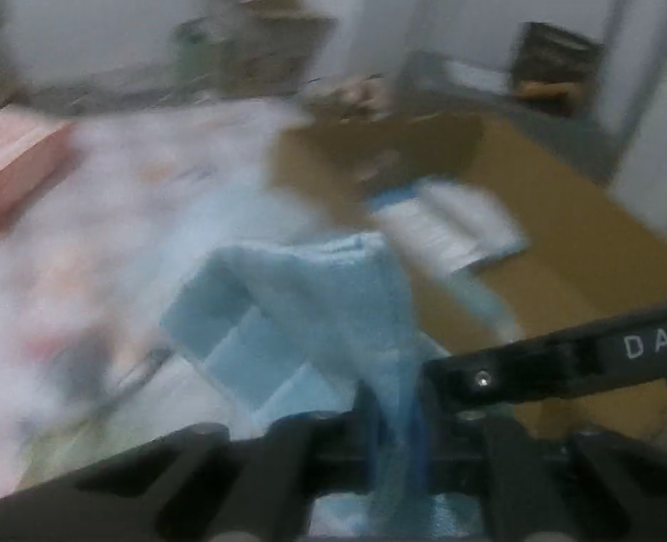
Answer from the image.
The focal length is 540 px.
Is the point at (649, 12) in excess of 500 millimetres from the lens? (Y/N)
Answer: Y
Is the floral-print bed seen at (52, 235) in excess of 220 millimetres from the lens? (Y/N)
Answer: Y
Is the point at (257, 197) in excess of 160 millimetres from the lens? (Y/N)
Answer: Y
Is the brown cardboard box seen at (589, 235) in excess of 900 millimetres from the lens? (Y/N)
Answer: N
Is the point at (213, 155) in excess of 310 millimetres from the lens? (Y/N)
Answer: Y
Is the point at (645, 102) in excess of 2000 millimetres from the lens? (Y/N)
Answer: N
Which has the larger depth value, the point at (256, 163) or the point at (7, 285)? Reply in plain English.
Answer: Between the point at (256, 163) and the point at (7, 285), the object deeper in the scene is the point at (256, 163).
What's the distance between the point at (595, 211) and the point at (256, 163)? Reply in plain English.
Answer: The distance of the point at (595, 211) from the point at (256, 163) is about 382 millimetres.
